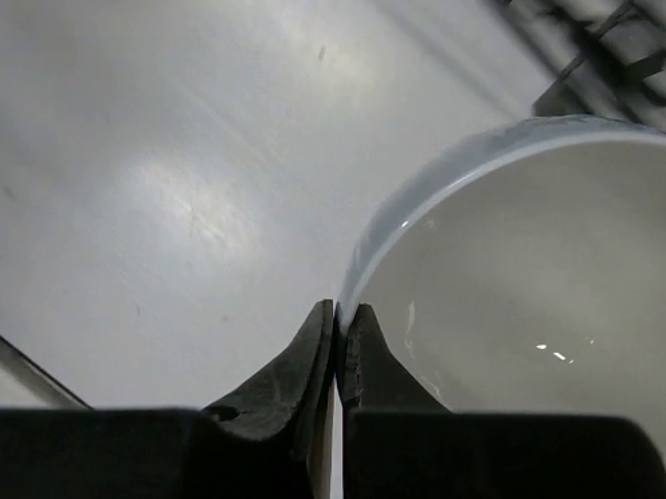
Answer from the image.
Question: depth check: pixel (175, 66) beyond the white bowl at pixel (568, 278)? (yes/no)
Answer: yes

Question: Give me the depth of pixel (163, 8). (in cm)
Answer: It's roughly 32.9 cm from the lens.

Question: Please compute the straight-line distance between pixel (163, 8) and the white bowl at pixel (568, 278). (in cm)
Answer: I get 29.3 cm.

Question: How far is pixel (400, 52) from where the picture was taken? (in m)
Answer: The camera is 0.319 m from pixel (400, 52).

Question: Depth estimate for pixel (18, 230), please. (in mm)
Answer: It's roughly 357 mm from the lens.

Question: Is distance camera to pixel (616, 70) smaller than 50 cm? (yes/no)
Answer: yes

